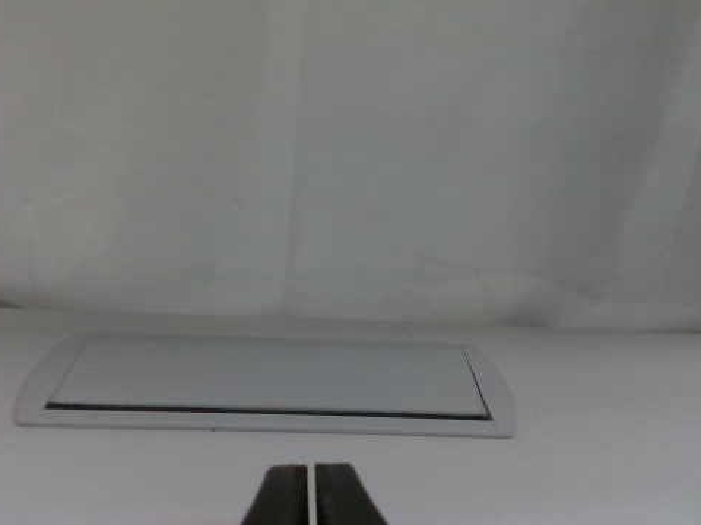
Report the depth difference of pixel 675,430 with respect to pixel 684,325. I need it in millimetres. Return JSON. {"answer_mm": -139}
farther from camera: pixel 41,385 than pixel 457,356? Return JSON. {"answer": false}
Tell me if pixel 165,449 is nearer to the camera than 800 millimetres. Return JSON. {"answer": true}
